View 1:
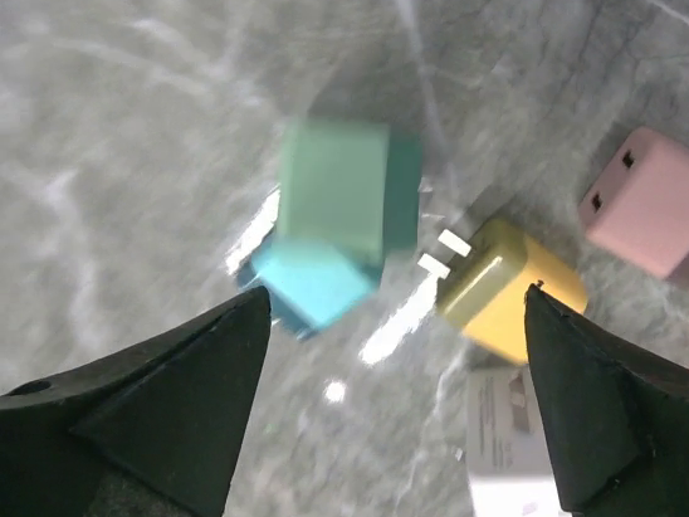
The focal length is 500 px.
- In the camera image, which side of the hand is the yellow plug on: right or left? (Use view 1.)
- right
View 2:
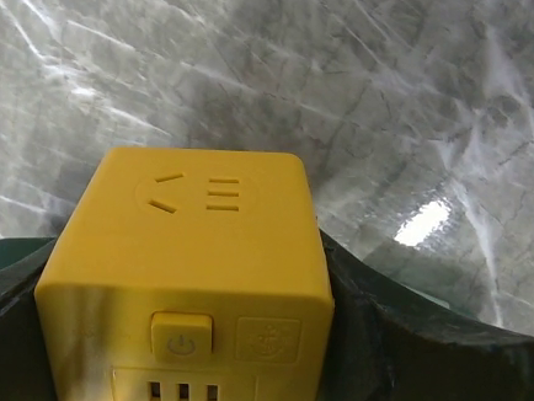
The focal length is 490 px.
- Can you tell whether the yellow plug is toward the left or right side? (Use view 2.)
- left
